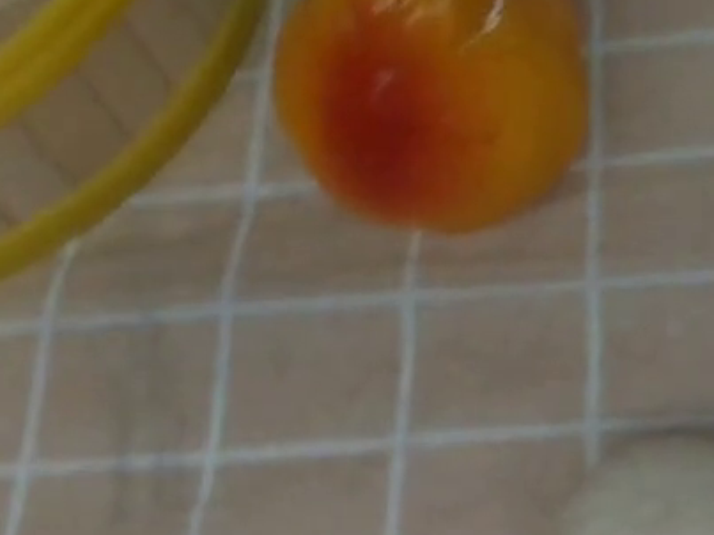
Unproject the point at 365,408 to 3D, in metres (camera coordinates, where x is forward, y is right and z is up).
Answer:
(0.417, 0.003, -0.035)

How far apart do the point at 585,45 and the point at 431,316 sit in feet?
0.305

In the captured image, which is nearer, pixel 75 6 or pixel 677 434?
pixel 677 434

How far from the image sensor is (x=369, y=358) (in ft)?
1.390

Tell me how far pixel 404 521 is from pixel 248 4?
0.552 feet

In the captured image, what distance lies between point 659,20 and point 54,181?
0.170m

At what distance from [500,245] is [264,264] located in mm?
64

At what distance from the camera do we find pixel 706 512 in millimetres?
342

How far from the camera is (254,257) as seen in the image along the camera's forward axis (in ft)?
1.470

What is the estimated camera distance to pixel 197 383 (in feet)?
1.429

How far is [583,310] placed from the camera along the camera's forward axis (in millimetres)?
410

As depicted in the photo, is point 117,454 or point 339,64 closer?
point 339,64

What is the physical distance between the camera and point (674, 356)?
1.301 feet

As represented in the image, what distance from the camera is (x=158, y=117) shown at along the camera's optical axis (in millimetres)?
465

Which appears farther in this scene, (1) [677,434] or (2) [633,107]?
(2) [633,107]

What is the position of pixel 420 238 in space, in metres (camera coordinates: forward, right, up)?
(0.435, 0.017, 0.008)

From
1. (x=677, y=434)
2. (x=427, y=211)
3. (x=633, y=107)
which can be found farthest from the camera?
(x=633, y=107)

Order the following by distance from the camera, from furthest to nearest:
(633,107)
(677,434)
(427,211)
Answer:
(633,107) > (427,211) > (677,434)

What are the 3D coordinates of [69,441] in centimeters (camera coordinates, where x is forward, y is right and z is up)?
(43.8, -7.1, -4.4)

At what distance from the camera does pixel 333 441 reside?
41.5cm

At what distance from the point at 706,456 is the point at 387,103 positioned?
111mm

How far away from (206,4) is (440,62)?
0.362ft

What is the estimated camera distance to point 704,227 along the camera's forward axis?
1.347 feet
